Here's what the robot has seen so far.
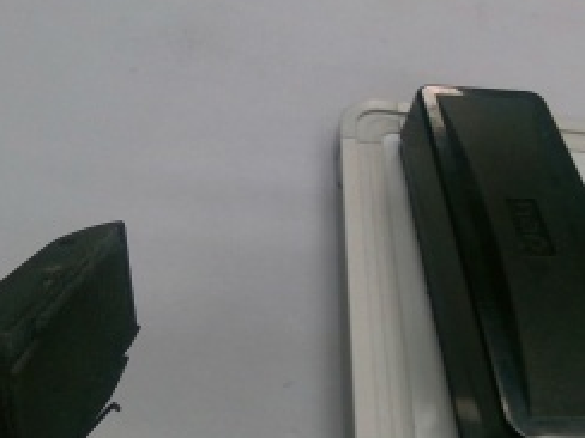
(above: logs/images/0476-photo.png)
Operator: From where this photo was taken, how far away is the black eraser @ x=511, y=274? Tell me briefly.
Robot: Somewhere near 14.1 cm.
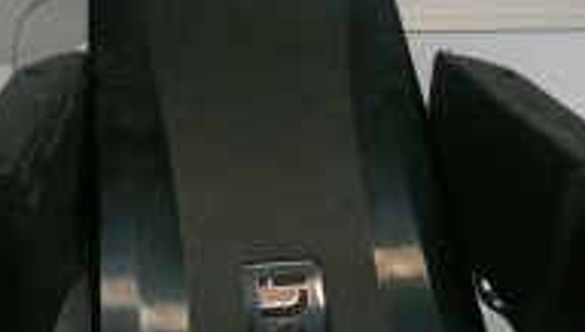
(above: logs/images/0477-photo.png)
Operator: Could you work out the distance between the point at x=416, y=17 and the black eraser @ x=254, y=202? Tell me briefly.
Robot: Best guess: 7.5 cm.
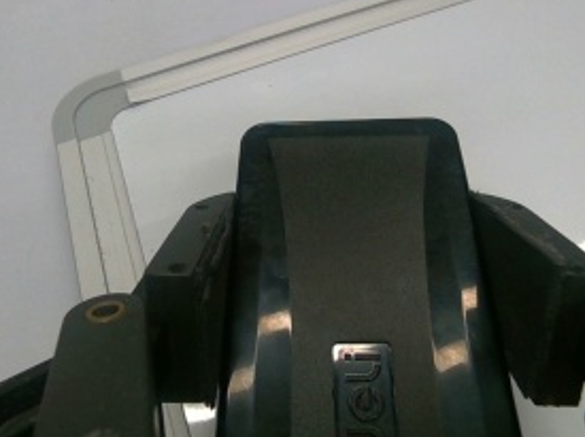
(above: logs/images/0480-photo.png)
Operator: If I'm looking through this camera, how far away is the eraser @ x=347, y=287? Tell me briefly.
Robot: Depth: 8.1 cm.
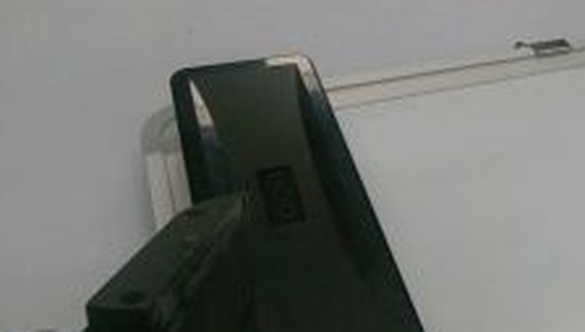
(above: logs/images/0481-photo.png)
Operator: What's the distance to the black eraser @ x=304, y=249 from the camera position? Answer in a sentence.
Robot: I'd estimate 15.4 cm.
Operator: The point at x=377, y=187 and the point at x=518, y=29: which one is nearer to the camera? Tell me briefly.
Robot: Looks like the point at x=377, y=187.
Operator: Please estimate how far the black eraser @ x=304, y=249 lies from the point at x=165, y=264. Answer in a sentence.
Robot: I'd say 8.1 cm.
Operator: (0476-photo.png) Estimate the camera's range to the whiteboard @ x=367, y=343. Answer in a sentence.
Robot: Its depth is about 15.5 cm.
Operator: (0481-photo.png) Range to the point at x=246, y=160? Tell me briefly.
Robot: Roughly 17.7 cm from the viewpoint.
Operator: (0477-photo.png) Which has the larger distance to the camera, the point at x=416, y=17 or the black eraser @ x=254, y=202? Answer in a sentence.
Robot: I'd go with the point at x=416, y=17.
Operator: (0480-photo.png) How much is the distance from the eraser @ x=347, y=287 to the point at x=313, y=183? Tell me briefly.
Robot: Close to 2.3 cm.
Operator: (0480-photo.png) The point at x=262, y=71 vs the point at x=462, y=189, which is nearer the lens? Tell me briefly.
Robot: The point at x=462, y=189.
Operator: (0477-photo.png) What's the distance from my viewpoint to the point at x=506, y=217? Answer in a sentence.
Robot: That's 8.2 cm.
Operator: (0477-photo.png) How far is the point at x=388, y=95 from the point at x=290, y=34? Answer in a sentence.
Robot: It comes to 1.6 cm.
